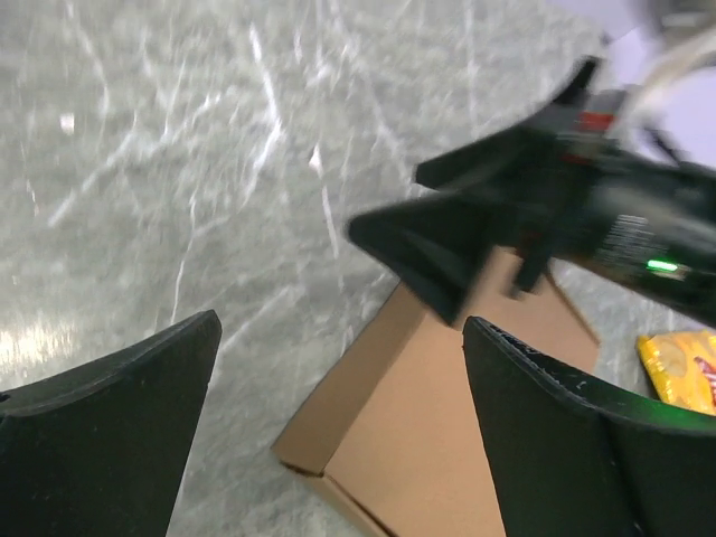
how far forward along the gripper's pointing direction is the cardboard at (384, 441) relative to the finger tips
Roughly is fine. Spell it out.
One centimetre.
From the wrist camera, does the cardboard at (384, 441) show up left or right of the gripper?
Right.
